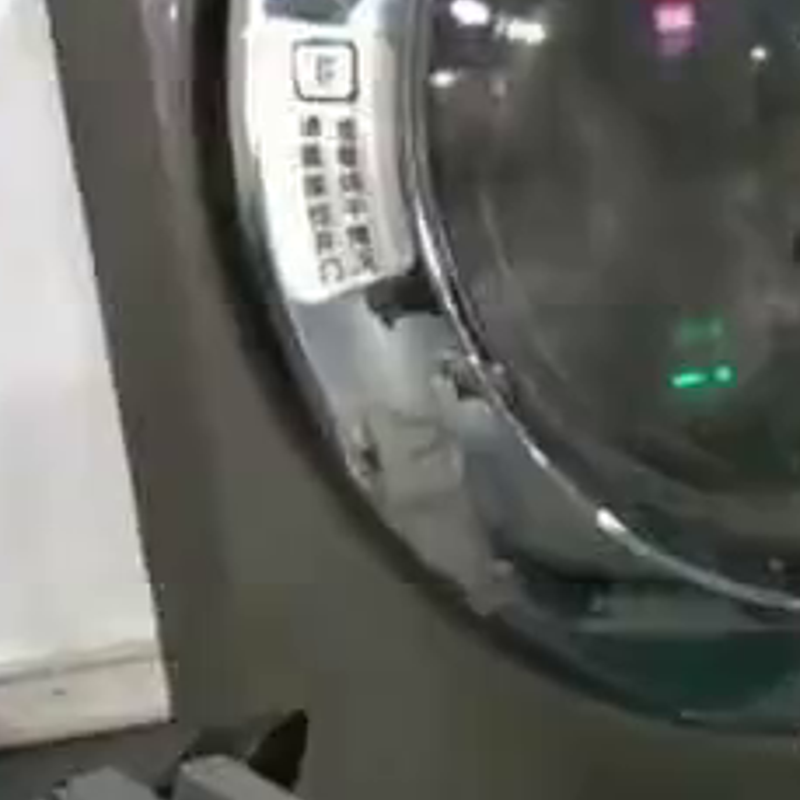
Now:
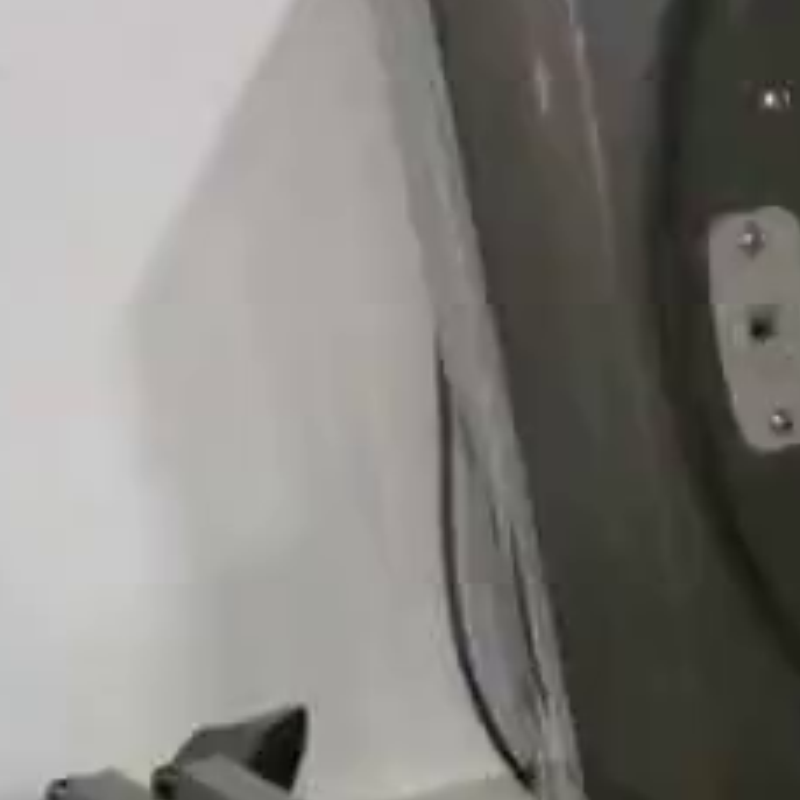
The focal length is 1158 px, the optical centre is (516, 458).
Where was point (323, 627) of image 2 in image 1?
[103, 471]
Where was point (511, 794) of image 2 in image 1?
hidden
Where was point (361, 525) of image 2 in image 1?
hidden
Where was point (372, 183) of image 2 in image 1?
hidden
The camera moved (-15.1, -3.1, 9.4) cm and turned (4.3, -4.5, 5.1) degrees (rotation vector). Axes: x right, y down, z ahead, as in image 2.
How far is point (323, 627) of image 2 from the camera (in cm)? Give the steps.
Same point in image 1: (103, 471)
Lens distortion: small
Corrected for the turn = (103, 471) rotated by (-4.3, 4.5, -5.1) degrees = (208, 589)
Disparity in x = 208 - 323 = -115 px
Pixels from centre = 208 - 516 = -308 px
Depth = (focal length × move right - pixels from centre × move ahead) / disparity = (1158 × (-15.1) - (-308) × 9.4) / (-115) = (-17485.8 - (-2895.2)) / (-115) = -14590.6 / (-115) = 126.9 cm
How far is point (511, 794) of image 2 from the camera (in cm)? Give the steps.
Same point in image 1: hidden, so can't triangulate
Depth by eye ≈ 131.7 cm
